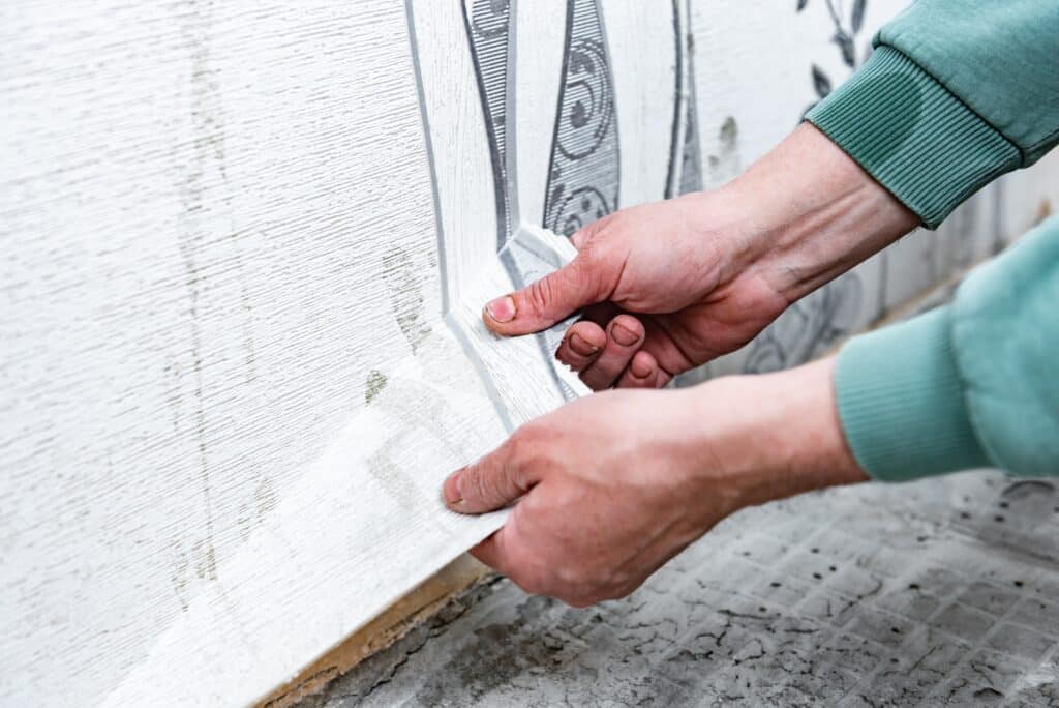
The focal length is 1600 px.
Q1. Tell me the distance from the viewpoint to the ribbed cuff seen at (914,135).
A1. roughly 30.1 in

Q2. How much distance separates the camera from the point at (437,113)?
A2. roughly 29.0 in

Q3. What's the depth of the point at (612,355) in this frame?
A3. roughly 31.6 in

Q4. Estimate the distance that separates the ribbed cuff seen at (914,135) and the point at (612,355).
A4. roughly 7.1 in

Q5. How far from the camera would you say the point at (73,375) is?
A5. roughly 25.6 in

Q6. What depth would a depth sensor at the camera report for the point at (13,318)?
A6. roughly 24.9 in

